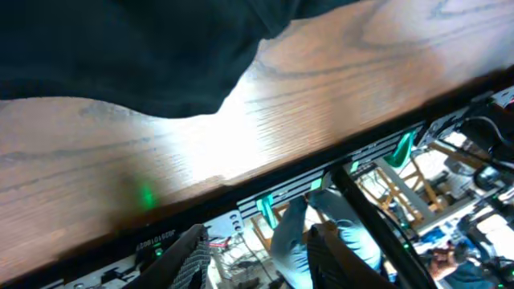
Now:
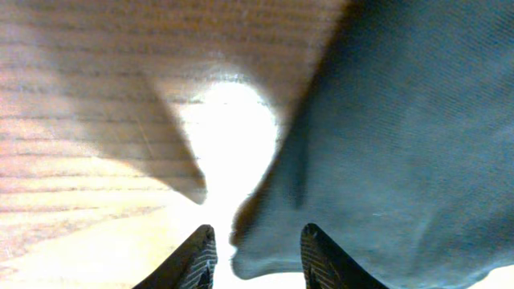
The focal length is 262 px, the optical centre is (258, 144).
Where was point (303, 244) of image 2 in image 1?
on the gripper
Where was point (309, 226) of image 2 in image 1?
on the gripper
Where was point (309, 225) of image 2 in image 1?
on the gripper
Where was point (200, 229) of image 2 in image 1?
on the gripper
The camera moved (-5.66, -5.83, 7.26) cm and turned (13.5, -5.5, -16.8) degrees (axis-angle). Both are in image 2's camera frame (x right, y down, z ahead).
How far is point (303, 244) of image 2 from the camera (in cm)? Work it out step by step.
Match in image 1: it moves with the camera, so can't triangulate
Estimated depth ≈ 9.2 cm
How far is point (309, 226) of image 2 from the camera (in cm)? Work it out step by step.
Match in image 1: it moves with the camera, so can't triangulate
Estimated depth ≈ 8.8 cm
